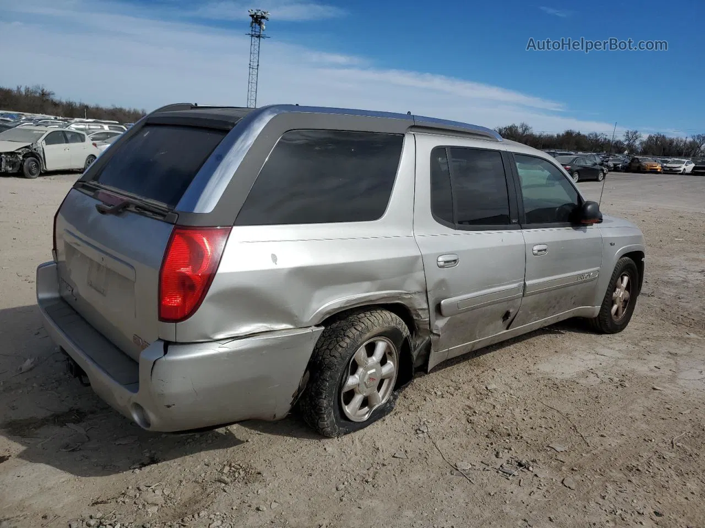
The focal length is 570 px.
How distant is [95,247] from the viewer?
3.07 metres

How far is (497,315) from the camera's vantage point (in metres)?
4.14

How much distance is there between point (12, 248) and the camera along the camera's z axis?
7.40 metres

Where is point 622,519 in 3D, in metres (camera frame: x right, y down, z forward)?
(1.31, 1.24, 2.79)

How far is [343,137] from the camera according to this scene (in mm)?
3273

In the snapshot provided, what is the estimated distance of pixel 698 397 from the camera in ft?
13.8

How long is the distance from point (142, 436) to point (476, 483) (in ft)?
6.23

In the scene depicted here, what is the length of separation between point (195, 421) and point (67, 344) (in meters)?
1.00

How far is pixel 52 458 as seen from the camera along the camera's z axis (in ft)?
10.0

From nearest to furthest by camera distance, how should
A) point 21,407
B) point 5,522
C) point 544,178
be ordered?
point 5,522 → point 21,407 → point 544,178

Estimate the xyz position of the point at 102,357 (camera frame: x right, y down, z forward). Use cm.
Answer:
(-131, 49, 302)

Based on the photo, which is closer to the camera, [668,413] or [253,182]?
[253,182]

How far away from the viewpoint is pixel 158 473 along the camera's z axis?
2979mm

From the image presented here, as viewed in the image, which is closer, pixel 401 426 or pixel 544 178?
pixel 401 426

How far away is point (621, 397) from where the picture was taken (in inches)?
163

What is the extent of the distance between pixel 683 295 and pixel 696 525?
16.6ft

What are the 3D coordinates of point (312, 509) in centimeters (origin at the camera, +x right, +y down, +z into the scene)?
(-19, 118, 277)

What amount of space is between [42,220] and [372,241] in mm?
8208

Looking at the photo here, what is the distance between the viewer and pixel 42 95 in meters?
77.8

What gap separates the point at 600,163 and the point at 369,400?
3263cm

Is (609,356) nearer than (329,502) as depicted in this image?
No

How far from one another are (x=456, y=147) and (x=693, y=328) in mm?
3719

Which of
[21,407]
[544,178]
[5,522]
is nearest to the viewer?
[5,522]
